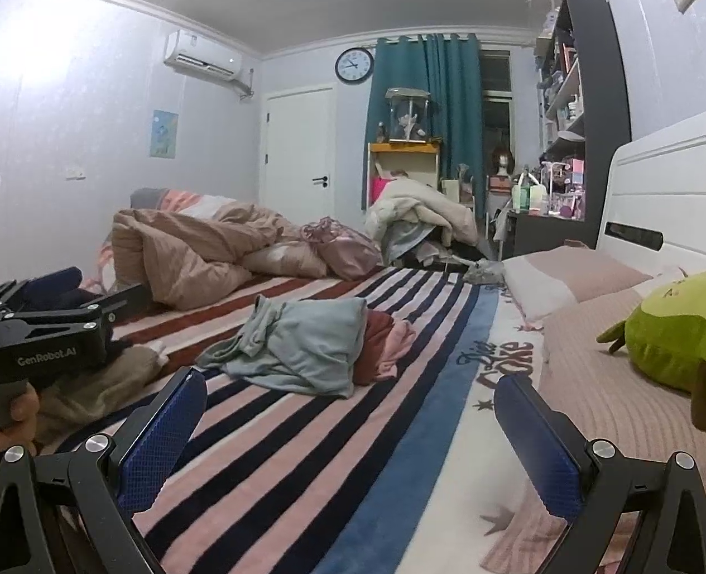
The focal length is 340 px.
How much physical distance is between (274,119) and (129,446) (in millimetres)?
4081

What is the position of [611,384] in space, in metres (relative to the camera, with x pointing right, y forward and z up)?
(0.366, 0.372, -0.142)

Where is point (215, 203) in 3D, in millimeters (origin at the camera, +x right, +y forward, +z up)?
(-578, 1331, 347)

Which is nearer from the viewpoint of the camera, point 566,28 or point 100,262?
point 100,262

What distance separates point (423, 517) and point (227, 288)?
88.3 centimetres

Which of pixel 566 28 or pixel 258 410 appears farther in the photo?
pixel 566 28

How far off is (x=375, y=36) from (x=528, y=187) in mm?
2646

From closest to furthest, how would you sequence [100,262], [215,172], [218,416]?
[218,416] → [100,262] → [215,172]

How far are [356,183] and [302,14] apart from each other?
1861 millimetres

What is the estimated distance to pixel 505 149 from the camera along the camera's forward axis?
9.141 feet

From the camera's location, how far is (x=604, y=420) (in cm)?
29.9

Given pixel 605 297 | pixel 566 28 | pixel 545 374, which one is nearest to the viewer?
pixel 545 374

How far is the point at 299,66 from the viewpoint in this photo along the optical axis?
10.770 ft

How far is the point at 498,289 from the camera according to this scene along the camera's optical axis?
119.2 cm

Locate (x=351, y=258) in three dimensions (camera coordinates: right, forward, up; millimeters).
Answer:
(-4, 1274, 104)

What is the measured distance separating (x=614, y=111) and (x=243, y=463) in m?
1.859

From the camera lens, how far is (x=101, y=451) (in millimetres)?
65

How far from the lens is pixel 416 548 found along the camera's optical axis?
258mm

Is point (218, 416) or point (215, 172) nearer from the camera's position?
point (218, 416)

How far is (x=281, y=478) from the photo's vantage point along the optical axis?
0.349 metres

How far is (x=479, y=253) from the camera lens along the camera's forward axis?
206.3cm

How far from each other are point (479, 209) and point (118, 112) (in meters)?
3.171

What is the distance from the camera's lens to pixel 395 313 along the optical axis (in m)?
0.960
